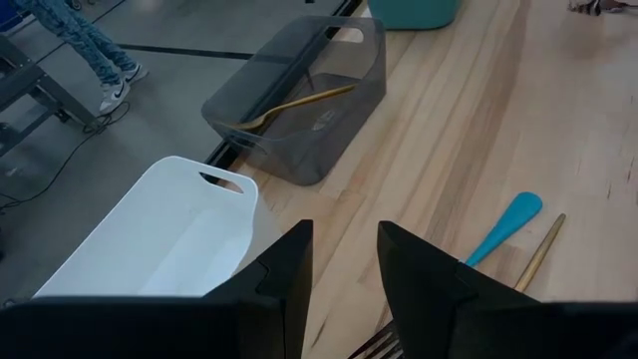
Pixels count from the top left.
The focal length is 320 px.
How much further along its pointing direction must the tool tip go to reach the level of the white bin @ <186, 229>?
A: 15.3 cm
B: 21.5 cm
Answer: B
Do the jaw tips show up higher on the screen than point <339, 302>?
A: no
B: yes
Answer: B
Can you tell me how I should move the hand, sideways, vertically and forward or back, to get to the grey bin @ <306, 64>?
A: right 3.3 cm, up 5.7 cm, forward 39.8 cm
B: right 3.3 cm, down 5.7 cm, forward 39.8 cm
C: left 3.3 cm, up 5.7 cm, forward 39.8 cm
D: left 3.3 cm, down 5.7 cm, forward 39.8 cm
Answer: C
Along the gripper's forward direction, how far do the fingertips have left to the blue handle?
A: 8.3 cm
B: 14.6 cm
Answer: B
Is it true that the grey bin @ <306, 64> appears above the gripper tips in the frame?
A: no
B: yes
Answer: B
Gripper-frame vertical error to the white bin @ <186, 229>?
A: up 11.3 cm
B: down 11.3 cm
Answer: B
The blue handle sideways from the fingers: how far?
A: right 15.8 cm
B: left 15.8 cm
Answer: A
